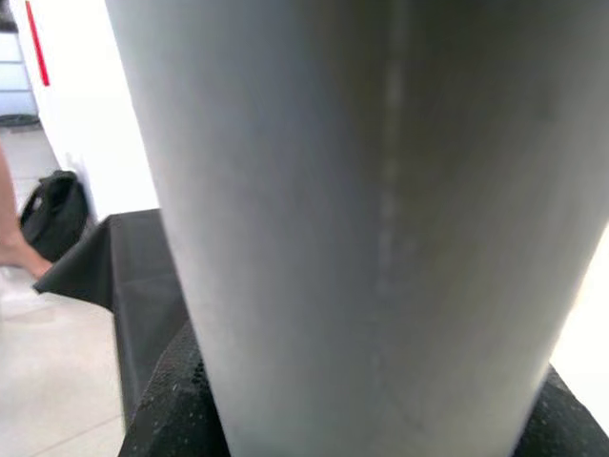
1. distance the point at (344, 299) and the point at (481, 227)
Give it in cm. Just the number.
1.8
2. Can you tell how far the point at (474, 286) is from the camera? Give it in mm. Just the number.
47
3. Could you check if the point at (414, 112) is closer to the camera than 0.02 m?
Nope.
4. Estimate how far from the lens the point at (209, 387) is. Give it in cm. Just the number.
6.5
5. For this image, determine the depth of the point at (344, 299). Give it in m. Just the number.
0.049
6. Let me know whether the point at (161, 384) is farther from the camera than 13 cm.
Nope.
